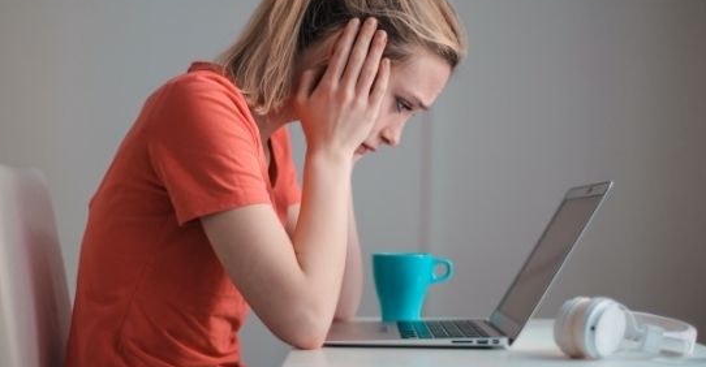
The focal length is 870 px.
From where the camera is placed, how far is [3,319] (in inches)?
34.1

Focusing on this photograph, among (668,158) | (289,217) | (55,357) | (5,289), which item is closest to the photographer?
(5,289)

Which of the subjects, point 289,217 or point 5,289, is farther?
point 289,217

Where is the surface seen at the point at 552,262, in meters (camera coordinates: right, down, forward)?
(0.24, 0.09, 1.06)

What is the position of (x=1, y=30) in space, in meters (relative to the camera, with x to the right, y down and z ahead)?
(-0.90, -0.39, 2.21)

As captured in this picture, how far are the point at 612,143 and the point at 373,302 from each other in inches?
28.2

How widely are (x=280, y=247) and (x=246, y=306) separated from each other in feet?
0.65

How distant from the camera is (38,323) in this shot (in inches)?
38.4

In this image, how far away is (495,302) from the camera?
2202 mm

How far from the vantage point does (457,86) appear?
2.21 meters

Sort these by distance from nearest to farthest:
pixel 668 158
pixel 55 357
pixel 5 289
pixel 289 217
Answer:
pixel 5 289
pixel 55 357
pixel 289 217
pixel 668 158

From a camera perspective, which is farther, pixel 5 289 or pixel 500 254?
pixel 500 254

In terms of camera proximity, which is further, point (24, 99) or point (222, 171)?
point (24, 99)

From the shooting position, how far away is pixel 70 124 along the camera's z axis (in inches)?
87.0

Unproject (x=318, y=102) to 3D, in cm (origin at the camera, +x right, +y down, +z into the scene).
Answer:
(-4, -10, 111)

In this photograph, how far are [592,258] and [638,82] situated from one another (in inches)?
17.8

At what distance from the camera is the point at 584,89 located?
2.18 meters

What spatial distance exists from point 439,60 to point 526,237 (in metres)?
1.11

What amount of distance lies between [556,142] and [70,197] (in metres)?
1.24

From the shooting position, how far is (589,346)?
2.79 ft

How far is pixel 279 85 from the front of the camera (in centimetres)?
114

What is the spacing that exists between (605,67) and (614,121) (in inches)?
5.5

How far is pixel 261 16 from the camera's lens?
117cm
